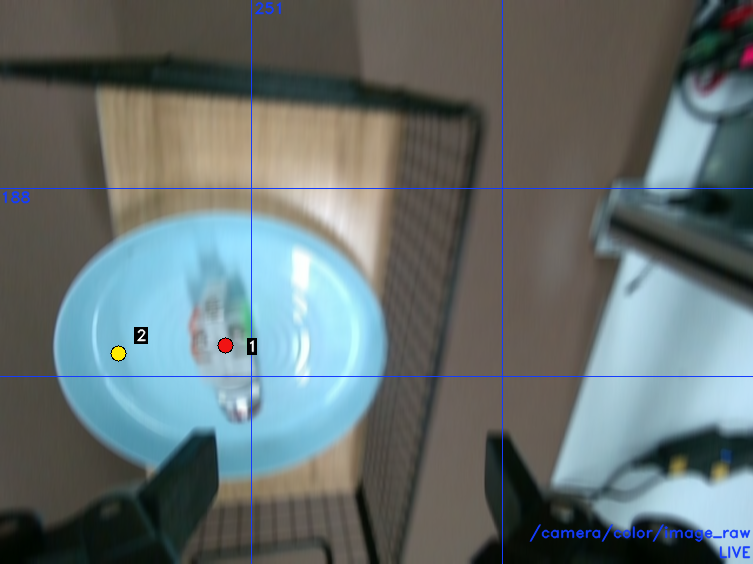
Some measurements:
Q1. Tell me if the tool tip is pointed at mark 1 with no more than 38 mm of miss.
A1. no

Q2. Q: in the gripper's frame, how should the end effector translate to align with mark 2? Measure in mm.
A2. Needs 144 mm to the left and 14 mm up to point at mark 2.

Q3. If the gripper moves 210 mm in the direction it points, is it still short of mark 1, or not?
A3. no

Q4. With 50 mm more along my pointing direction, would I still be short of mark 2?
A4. yes

